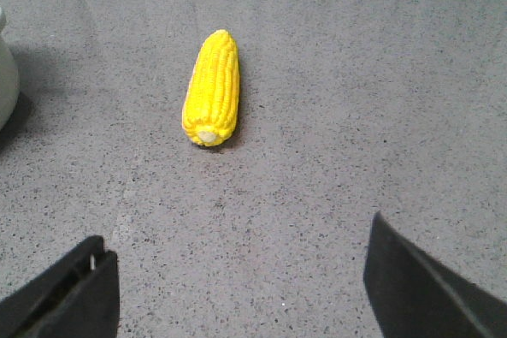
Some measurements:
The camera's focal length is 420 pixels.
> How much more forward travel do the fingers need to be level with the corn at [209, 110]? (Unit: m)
Around 0.267 metres forward.
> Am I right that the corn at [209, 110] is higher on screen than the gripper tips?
Yes.
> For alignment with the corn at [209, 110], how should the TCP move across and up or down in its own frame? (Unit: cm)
The gripper should go 2.4 centimetres left and 3.1 centimetres down.
